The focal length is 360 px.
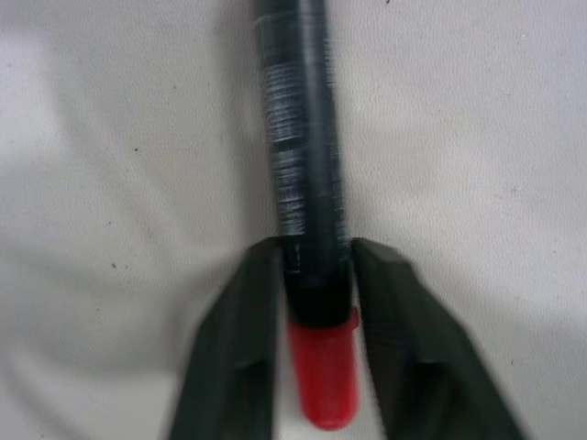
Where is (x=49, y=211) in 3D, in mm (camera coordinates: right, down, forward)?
(-71, -4, 106)

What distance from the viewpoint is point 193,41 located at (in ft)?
0.308

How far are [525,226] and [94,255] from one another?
0.126 m

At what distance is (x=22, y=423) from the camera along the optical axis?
0.120m

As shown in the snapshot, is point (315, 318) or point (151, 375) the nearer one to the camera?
point (315, 318)

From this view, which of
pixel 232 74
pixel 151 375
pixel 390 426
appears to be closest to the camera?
pixel 390 426

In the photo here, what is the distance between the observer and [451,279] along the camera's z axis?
107 mm

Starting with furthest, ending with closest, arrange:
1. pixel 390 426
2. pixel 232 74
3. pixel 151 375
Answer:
pixel 151 375
pixel 232 74
pixel 390 426

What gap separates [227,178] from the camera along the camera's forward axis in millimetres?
102

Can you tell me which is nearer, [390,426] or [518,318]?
[390,426]

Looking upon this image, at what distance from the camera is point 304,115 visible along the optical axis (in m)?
0.081

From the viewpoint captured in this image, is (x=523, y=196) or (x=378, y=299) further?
(x=523, y=196)

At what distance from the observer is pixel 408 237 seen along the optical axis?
0.345 feet

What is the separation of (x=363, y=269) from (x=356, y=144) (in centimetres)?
3.6

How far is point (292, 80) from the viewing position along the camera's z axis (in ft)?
0.261

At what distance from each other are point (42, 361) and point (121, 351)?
2.7 centimetres

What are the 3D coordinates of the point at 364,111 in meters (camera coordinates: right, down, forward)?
(0.019, -0.031, 0.099)

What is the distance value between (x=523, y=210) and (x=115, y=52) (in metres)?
0.120

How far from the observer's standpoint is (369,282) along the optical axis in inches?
3.19

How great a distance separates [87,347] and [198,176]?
6.6 centimetres

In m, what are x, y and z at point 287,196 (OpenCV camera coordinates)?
(-0.001, -0.006, 0.087)

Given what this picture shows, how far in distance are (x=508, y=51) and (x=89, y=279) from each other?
0.135m

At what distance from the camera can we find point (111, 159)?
101 millimetres
